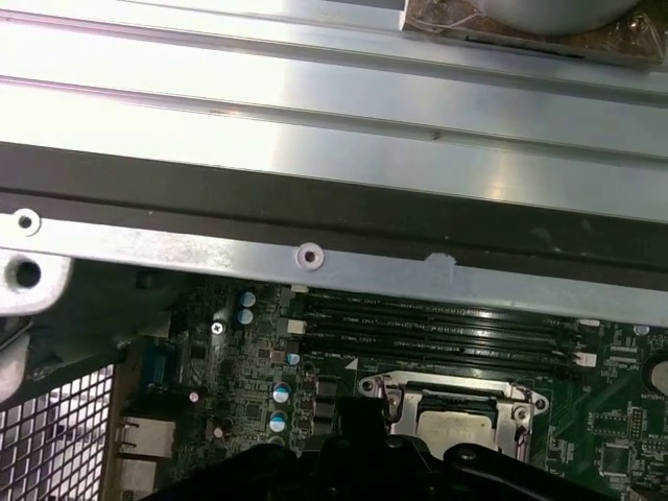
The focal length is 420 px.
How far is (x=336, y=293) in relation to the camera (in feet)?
0.717

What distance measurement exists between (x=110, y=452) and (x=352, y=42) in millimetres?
252

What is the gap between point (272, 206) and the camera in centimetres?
7.2

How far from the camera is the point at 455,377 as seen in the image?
219 millimetres

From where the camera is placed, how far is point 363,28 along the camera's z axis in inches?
9.81

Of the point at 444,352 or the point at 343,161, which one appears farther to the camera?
the point at 343,161

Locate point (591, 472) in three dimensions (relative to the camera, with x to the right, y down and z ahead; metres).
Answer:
(0.140, 0.117, 0.221)

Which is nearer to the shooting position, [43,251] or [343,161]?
[43,251]

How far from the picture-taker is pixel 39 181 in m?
0.071

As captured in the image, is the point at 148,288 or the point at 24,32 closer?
the point at 148,288

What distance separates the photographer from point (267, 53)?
0.246 m

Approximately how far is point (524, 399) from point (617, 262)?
17.2 centimetres

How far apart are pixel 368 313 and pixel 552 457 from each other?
0.415 feet

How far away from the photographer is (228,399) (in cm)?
21.7

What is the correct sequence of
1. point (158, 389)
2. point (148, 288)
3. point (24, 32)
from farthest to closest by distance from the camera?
point (24, 32) → point (158, 389) → point (148, 288)

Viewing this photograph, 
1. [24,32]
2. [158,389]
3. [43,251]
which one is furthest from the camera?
[24,32]

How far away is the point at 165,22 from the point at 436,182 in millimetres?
187

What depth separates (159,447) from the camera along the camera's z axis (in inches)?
7.38

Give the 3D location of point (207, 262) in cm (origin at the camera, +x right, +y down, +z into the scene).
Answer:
(-2.2, 0.1, 7.2)

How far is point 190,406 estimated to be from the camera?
211mm

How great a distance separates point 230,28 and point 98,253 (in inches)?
8.69

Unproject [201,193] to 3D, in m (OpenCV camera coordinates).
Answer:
(-0.022, -0.011, 0.072)

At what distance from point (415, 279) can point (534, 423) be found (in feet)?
0.643
